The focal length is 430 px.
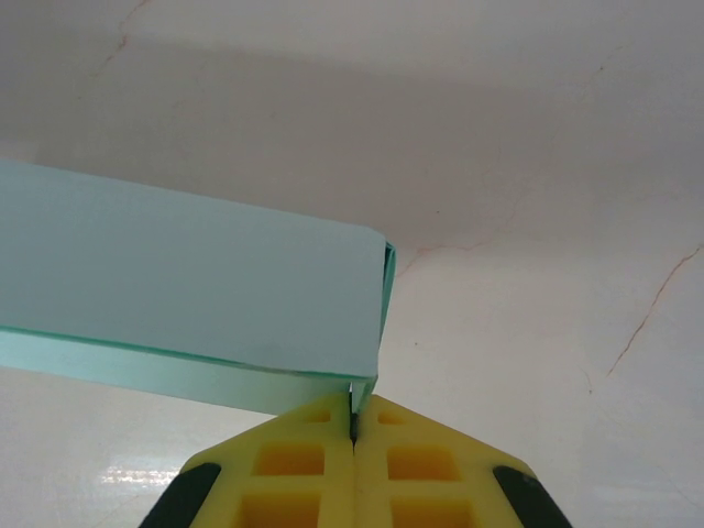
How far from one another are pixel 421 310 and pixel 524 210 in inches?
2.56

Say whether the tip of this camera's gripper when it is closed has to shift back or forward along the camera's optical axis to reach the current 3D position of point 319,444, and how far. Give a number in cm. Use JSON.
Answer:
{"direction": "back", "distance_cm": 2.3}

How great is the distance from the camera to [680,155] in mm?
197

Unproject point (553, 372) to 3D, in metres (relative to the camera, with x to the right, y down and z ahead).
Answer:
(0.093, 0.049, 0.196)

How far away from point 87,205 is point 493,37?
7.25 inches

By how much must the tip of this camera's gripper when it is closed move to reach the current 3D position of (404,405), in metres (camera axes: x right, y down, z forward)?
(0.023, 0.030, 0.101)

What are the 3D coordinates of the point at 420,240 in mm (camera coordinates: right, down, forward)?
(32, -11, 195)

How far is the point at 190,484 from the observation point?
0.193 feet

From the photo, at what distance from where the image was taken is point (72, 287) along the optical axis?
7.4 centimetres

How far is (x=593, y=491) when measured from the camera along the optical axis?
0.645 feet

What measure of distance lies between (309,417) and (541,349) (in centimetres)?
15.0

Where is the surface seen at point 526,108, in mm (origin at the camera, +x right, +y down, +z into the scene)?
(80, -71, 196)

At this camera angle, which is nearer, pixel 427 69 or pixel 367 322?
pixel 367 322

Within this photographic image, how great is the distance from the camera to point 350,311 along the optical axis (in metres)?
0.079

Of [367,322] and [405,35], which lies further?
[405,35]

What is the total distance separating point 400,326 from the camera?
0.640 ft

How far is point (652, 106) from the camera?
19.7cm

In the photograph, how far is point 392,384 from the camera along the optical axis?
0.195m

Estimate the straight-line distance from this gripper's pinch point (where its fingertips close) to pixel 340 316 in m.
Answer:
0.029

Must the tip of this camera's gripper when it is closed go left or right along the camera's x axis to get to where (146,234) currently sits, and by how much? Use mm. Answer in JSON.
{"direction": "left", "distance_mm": 41}

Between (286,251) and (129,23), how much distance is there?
17.2 cm

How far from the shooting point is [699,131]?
0.647ft

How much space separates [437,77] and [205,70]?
10.5cm

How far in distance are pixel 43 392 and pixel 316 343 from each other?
18.3 cm

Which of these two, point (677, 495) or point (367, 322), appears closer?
point (367, 322)
